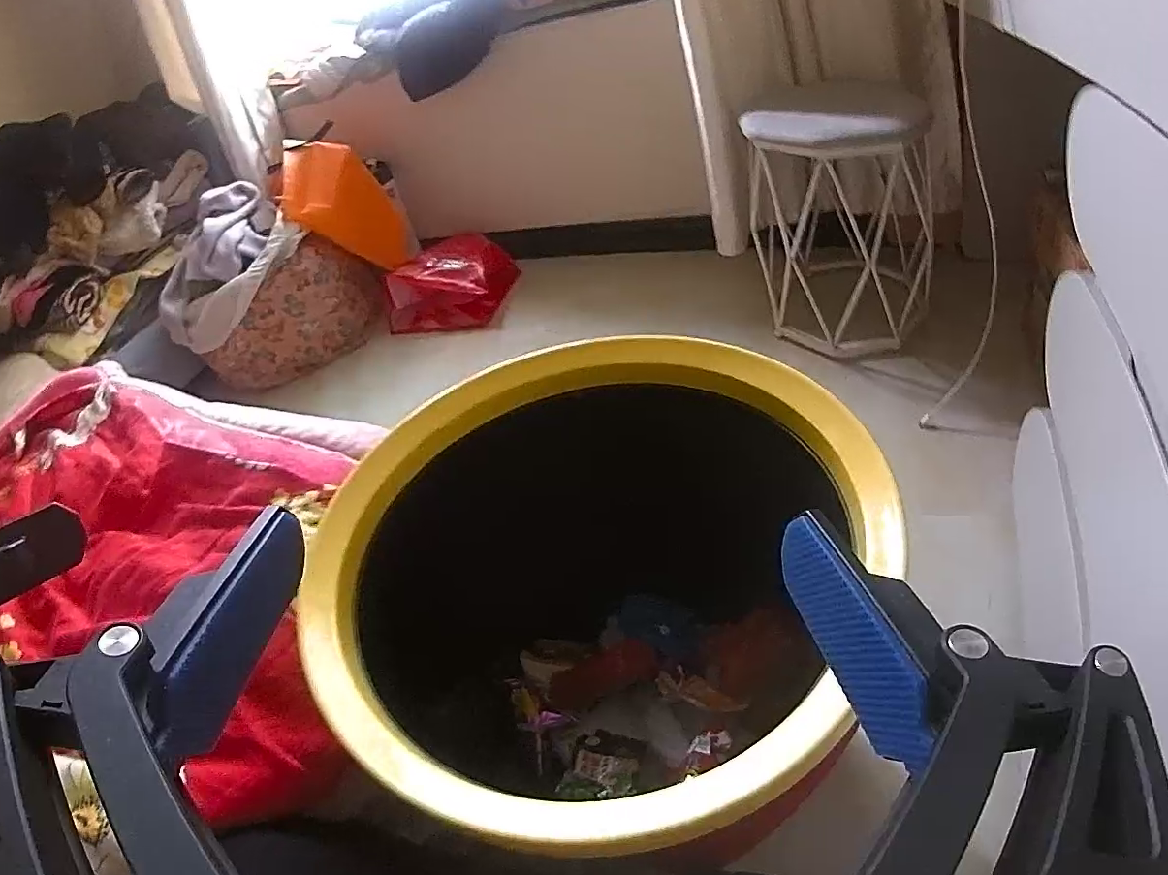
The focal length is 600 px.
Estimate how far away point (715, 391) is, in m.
0.31
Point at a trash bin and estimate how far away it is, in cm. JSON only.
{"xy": [345, 637], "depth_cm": 22.3}
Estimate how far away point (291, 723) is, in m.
0.23
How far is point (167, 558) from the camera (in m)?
0.32
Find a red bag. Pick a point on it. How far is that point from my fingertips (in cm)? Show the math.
Where the fingertips would meet: pixel (550, 515), depth ≈ 12.9 cm
Red bag: pixel (452, 283), depth ≈ 148.2 cm
Ahead = object depth - fingertip depth = 148.2 - 12.9 = 135.3 cm
Right of the fingertips ≈ -23.5 cm
Down from the fingertips ≈ -20.8 cm
Distance = sqrt(ahead^2 + right^2 + down^2) = sqrt(135.3^2 + (-23.5)^2 + (-20.8)^2) = 138.9 cm
